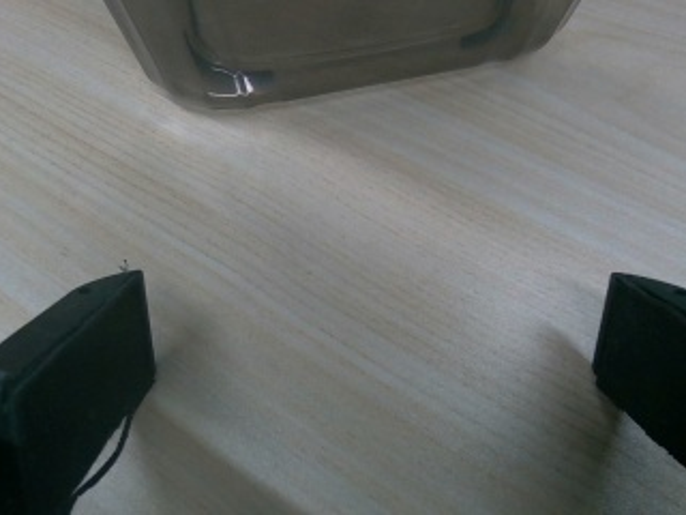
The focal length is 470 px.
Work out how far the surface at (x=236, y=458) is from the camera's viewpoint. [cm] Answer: The estimated depth of the surface at (x=236, y=458) from the camera is 9.0 centimetres.
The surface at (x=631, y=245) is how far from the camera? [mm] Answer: The surface at (x=631, y=245) sits 113 millimetres from the camera.
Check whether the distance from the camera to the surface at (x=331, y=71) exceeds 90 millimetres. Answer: Yep
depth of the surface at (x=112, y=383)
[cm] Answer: From the viewpoint of this photo, the surface at (x=112, y=383) is 7.1 centimetres away.
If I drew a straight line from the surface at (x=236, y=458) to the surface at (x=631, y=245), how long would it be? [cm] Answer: The surface at (x=236, y=458) and the surface at (x=631, y=245) sit about 10.2 centimetres from each other.
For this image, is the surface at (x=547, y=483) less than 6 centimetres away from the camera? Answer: Nope
